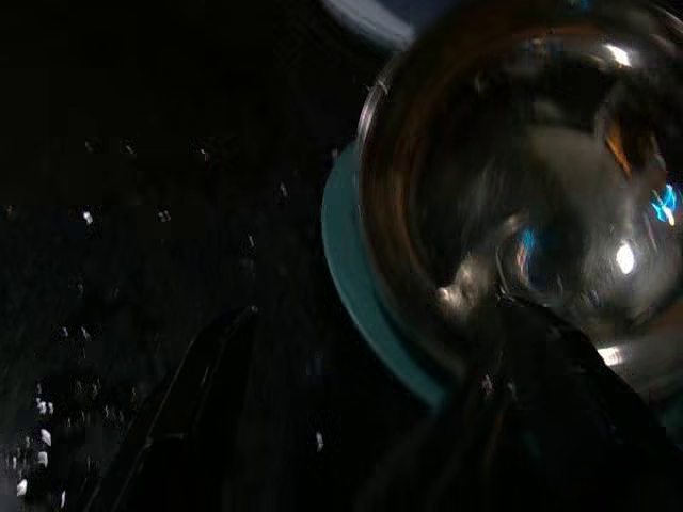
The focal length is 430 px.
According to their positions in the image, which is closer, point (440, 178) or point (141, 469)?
point (141, 469)

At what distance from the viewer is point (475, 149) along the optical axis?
7.53 inches

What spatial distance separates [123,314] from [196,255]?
0.039 meters

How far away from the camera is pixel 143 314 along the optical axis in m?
0.170

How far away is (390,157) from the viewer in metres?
0.176

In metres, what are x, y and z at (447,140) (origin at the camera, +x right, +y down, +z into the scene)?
(0.046, -0.047, 0.188)

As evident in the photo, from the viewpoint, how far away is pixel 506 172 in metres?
0.191

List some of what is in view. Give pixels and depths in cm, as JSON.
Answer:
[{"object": "bowl", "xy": [512, 181], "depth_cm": 19.0}]

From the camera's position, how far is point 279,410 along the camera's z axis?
0.161 metres

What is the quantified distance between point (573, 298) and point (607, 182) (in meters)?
0.052

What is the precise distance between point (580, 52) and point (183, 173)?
187 millimetres

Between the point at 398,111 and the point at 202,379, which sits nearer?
the point at 202,379

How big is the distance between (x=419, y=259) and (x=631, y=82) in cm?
11.2

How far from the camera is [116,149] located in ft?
0.703

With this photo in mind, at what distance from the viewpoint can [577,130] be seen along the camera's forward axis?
187 mm

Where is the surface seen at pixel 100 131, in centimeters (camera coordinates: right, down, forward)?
(-12.2, -5.8, 21.8)

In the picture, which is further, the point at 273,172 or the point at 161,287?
the point at 273,172

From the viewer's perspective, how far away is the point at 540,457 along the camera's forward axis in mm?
84
